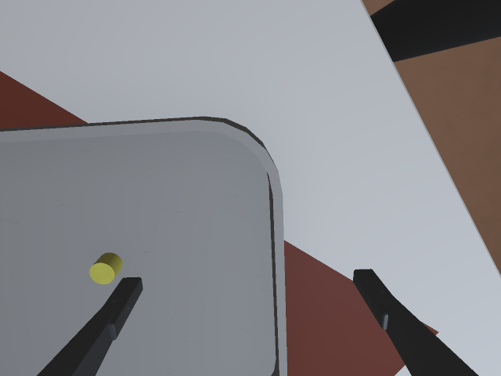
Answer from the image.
> Left or right: which way must the jaws travel to line up with the tray at <160, 234>?
Relative to my fingers, the tray at <160, 234> is on my left.
> What side-to-side motion aligns the claw with the cap at <106, 268>?
Relative to the jaws, the side-to-side position of the cap at <106, 268> is 10.3 cm left.
> Point <459, 281> is the target. How far do I shift sideways and vertically to align?
In its own frame, the gripper should go toward point <459, 281> by 17.9 cm right and 6.2 cm down.
> how far is the tray at <160, 234> in front of gripper along the direction its pointing
Measured along the approach axis, the fingertips are short of the tray at <160, 234> by 8.1 cm.
